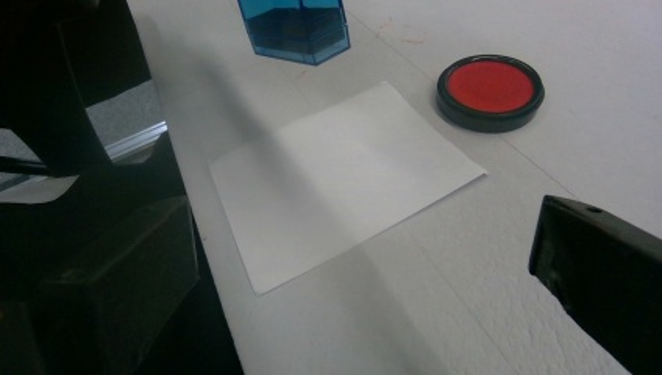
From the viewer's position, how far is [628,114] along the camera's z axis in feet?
0.721

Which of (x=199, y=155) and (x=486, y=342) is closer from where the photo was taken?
(x=486, y=342)

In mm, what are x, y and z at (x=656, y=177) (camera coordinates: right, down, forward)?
(185, -5, 191)

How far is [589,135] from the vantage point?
0.701 feet

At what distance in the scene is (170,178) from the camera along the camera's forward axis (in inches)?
11.97

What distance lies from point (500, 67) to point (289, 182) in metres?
0.172

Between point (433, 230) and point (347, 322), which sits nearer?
point (347, 322)

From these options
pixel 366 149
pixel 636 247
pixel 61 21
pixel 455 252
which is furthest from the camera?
pixel 61 21

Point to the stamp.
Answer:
(297, 27)

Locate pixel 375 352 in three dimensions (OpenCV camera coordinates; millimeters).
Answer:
(21, 77, 158)

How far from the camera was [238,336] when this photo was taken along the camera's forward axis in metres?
0.170

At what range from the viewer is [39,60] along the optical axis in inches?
12.79

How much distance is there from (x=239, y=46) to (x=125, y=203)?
176 mm

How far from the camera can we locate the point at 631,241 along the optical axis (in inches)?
2.69

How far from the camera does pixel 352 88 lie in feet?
0.879

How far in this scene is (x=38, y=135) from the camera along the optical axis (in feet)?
1.206

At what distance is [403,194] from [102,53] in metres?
1.329

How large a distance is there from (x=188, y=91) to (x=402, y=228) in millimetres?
219
